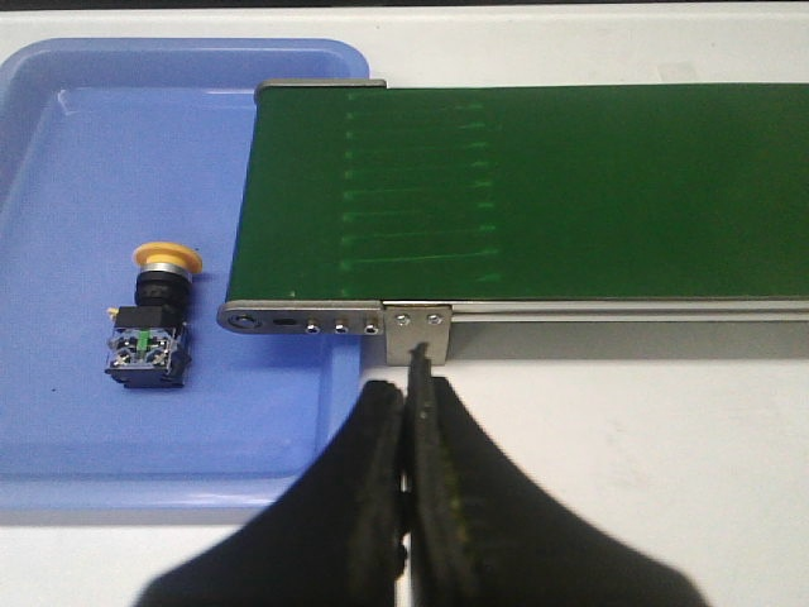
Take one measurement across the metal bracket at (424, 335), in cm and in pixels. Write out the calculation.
Real size ≈ 3.4 cm
Edge pixels: (384, 335), (449, 335)
Apparent size = 449 - 384 = 65 px
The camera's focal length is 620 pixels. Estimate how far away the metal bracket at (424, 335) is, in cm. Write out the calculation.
Depth = focal length * real size / apparent size = 620 * 3.4 / 65 = 32.4 cm
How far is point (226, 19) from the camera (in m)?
0.522
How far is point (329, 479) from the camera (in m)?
0.080
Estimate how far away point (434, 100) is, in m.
0.375
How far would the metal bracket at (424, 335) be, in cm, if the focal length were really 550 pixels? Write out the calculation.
Depth = focal length * real size / apparent size = 550 * 3.4 / 65 = 28.8 cm
